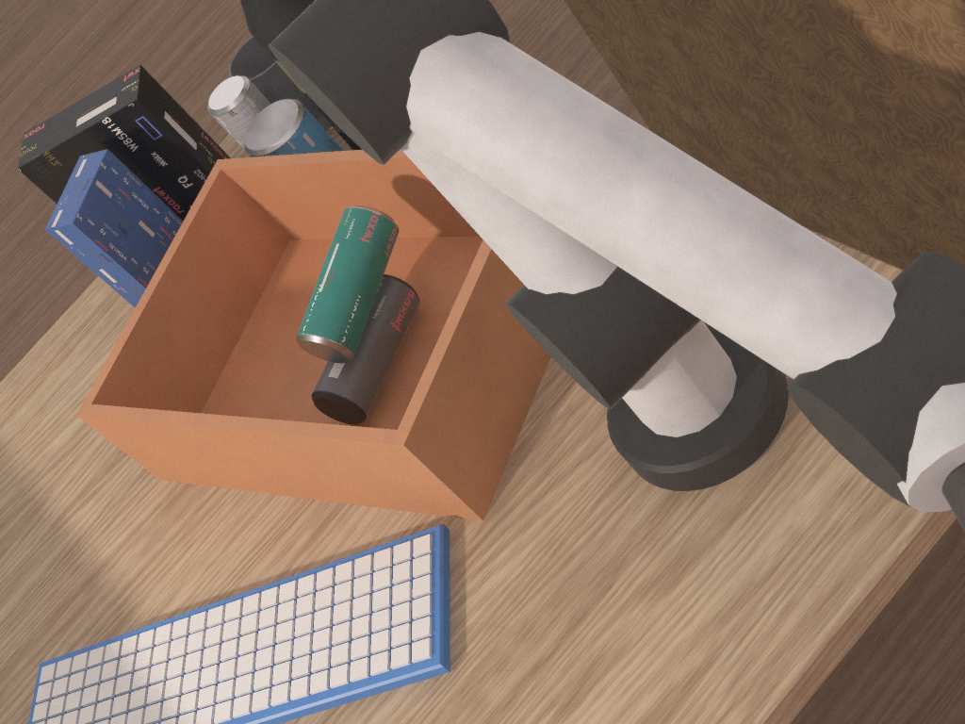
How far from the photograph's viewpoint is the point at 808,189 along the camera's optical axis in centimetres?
193.9

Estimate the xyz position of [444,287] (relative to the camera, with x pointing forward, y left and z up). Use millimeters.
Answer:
(1425, 35, 69)

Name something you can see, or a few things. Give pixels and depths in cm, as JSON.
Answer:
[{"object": "box", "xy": [113, 223], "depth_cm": 152.6}]

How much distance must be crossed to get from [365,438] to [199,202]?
427 mm

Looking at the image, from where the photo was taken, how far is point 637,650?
43.10 inches

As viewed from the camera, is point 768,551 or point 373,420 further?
point 373,420

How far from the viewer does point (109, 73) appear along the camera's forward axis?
3956 mm

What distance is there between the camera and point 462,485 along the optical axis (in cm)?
121.8

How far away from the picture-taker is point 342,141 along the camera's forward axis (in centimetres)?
165.5

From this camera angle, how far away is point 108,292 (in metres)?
1.728

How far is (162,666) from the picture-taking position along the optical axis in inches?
51.78

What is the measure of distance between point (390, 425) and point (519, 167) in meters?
0.466

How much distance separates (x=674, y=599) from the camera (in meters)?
1.103

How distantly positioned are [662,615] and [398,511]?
0.286 meters

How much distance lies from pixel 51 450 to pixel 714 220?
933mm

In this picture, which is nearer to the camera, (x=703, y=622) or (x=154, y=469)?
(x=703, y=622)

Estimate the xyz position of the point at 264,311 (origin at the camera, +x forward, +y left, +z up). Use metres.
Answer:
(1.550, 0.220, 0.051)

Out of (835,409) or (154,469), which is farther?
(154,469)
